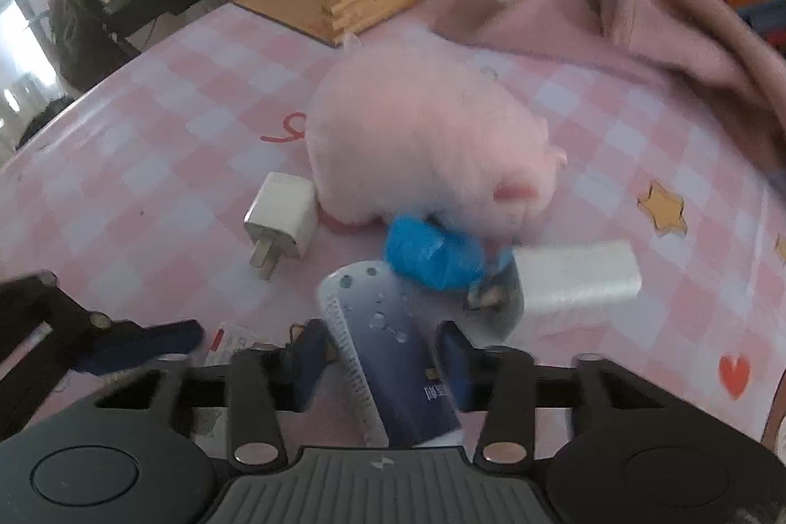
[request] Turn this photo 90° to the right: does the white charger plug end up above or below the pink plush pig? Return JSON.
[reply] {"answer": "above"}
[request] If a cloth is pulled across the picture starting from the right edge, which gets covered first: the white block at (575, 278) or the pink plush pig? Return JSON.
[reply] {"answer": "the white block"}
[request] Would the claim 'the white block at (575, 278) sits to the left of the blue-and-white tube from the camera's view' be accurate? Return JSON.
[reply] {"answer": "no"}
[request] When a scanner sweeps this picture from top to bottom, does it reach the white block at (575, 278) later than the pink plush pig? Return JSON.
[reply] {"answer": "yes"}
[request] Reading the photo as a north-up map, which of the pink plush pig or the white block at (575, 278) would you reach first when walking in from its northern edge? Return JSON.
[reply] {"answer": "the pink plush pig"}
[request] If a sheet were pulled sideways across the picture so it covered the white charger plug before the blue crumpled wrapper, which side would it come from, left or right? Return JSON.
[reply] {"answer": "left"}
